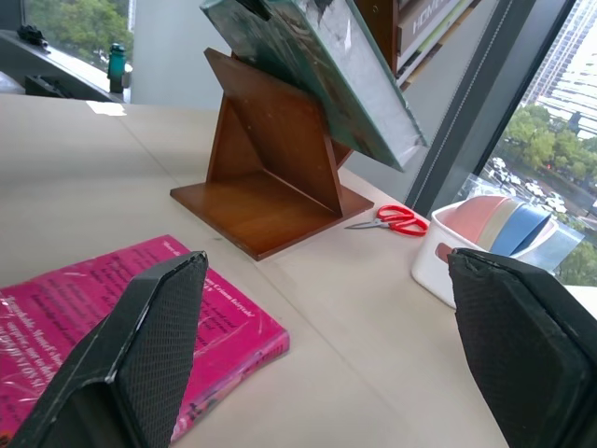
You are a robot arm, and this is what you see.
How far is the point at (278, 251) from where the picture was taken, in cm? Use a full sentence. The distance between the lens and the point at (278, 251) is 43.9 cm.
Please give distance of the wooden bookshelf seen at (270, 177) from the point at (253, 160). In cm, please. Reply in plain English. Straight-line distance, the wooden bookshelf seen at (270, 177) to the point at (253, 160): 4.0 cm.
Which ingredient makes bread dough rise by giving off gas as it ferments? Yeast
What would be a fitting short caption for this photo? Robot gripper over a table by the window
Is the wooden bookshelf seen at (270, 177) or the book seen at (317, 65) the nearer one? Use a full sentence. Of the wooden bookshelf seen at (270, 177) and the book seen at (317, 65), the lower depth value goes to the book.
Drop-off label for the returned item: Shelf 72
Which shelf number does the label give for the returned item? The label says it goes on shelf 72.
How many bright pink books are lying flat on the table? One
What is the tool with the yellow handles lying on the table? Scissors, but the handles are red.
